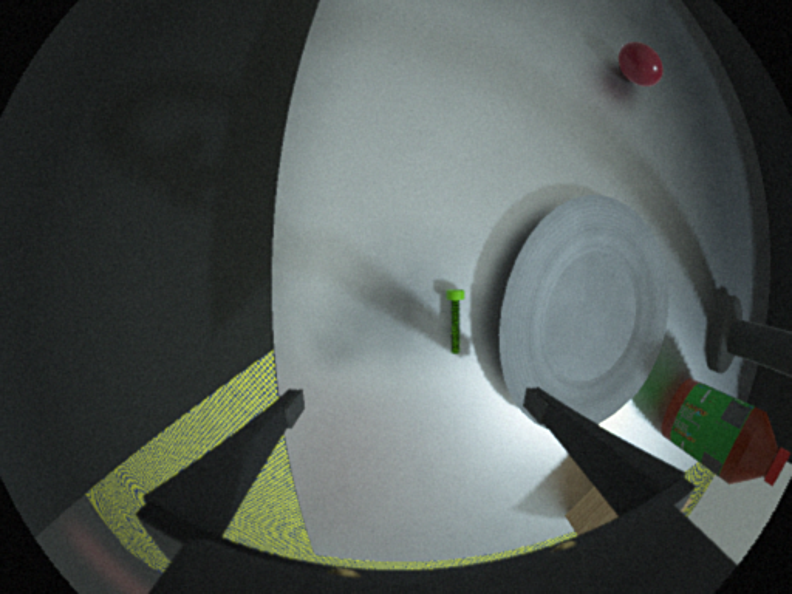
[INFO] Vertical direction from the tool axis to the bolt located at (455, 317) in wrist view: up
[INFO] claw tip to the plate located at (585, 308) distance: 11.4 cm
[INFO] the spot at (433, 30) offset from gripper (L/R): right 1.6 cm
